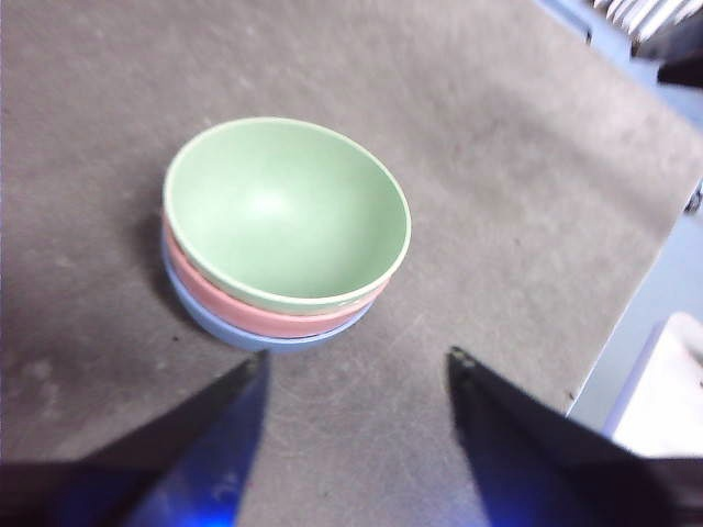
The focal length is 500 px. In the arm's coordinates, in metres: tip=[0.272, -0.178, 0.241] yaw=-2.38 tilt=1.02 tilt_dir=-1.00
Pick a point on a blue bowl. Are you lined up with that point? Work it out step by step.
Blue bowl: pixel (213, 324)
Going straight down, the gripper lands at: (252, 520)
Gap right in the image ≈ -0.043 m
Gap up in the image ≈ 0.090 m
Image right, in the arm's axes = (cos(yaw), sin(yaw)) = (cos(-2.38), sin(-2.38)) = (-0.724, -0.690)
Image up, in the arm's axes = (-sin(yaw), cos(yaw)) = (0.690, -0.724)
Move = gap right × image right + gap up × image up = -0.043 × (-0.724, -0.690) + 0.090 × (0.690, -0.724) = (0.093, -0.035) m
New position = tip + move = (0.272, -0.178) + (0.093, -0.035) = (0.365, -0.213) m
Length of the move = √(0.093² + (-0.035)²) = 0.099 m
Lined up (within 0.02 m)? 0.099 ≥ 0.02, so no
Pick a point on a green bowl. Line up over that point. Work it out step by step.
Green bowl: pixel (287, 214)
Going straight down, the gripper lands at: (252, 520)
Gap right in the image ≈ -0.005 m (measured in the arm's xy plane; from this camera angle, the point appears right of the landing spot)
Gap up in the image ≈ 0.213 m
Image right, in the arm's axes = (cos(yaw), sin(yaw)) = (cos(-2.38), sin(-2.38)) = (-0.724, -0.690)
Image up, in the arm's axes = (-sin(yaw), cos(yaw)) = (0.690, -0.724)
Move = gap right × image right + gap up × image up = -0.005 × (-0.724, -0.690) + 0.213 × (0.690, -0.724) = (0.151, -0.151) m
New position = tip + move = (0.272, -0.178) + (0.151, -0.151) = (0.423, -0.329) m
Length of the move = √(0.151² + (-0.151)²) = 0.214 m
Lined up before the move (within 0.02 m)? 0.214 ≥ 0.02, so no
